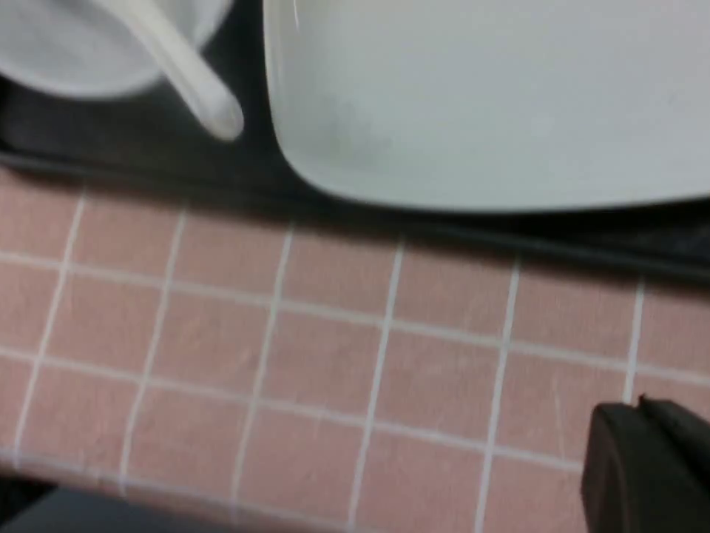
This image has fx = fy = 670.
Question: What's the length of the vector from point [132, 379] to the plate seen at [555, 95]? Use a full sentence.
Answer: From point [132, 379] to the plate seen at [555, 95] it is 0.220 m.

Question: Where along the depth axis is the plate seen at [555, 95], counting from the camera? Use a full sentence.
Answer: The plate seen at [555, 95] is at a depth of 0.285 m.

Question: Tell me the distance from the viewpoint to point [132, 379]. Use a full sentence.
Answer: Looking through the camera, point [132, 379] is about 0.299 m away.

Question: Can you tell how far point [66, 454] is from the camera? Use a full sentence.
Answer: From the viewpoint of this photo, point [66, 454] is 0.295 m away.

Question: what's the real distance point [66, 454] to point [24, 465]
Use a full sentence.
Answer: The segment joining point [66, 454] and point [24, 465] has a length of 0.020 m.

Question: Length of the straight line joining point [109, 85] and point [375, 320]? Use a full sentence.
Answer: The distance of point [109, 85] from point [375, 320] is about 0.155 m.

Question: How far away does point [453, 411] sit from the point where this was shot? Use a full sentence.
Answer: Measured from the camera, point [453, 411] is 0.277 m away.

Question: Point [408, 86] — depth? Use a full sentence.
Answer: The z-distance from the camera to point [408, 86] is 0.297 m.

